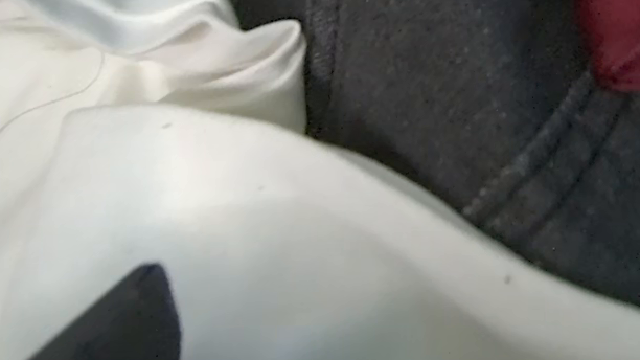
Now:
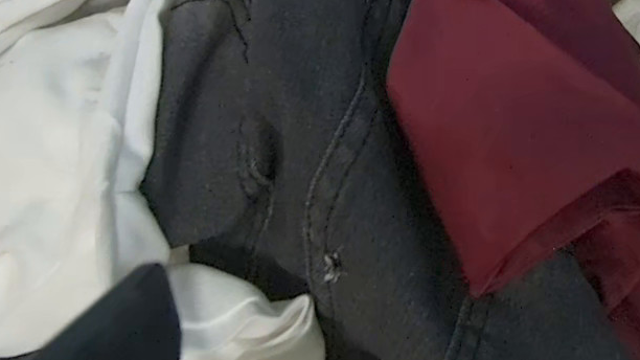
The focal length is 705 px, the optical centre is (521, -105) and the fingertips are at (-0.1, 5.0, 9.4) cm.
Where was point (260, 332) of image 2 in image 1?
[208, 60]
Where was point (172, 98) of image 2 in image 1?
out of view
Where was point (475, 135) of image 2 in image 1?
out of view
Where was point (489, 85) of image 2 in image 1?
out of view
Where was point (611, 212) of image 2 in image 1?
out of view
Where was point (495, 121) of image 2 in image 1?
out of view
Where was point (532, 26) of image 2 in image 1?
out of view
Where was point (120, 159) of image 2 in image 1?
out of view
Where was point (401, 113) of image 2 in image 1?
out of view
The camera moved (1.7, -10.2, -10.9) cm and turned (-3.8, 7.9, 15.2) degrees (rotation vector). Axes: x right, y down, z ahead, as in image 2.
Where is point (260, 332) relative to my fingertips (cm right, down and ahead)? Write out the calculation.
In image 1: (208, 60)
Lens distortion: small, but non-square pixels can throw off triangulation
Depth ≈ 23.9 cm
Right of the camera ≈ -8.8 cm
Down from the camera ≈ 13.9 cm
Offset = (right, down, depth) − fingertips = (-8.8, 13.9, 23.9) − (-0.1, 5.0, 9.4) = (-8.7, 8.9, 14.5) cm
Between the fingers? no
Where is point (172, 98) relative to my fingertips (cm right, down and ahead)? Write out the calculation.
In image 1: out of view, so can't triangulate
Depth ≈ 26.4 cm
Right of the camera ≈ -13.1 cm
Down from the camera ≈ 7.1 cm
Offset = (right, down, depth) − fingertips = (-13.1, 7.1, 26.4) − (-0.1, 5.0, 9.4) = (-13.0, 2.1, 17.0) cm
Between the fingers? no
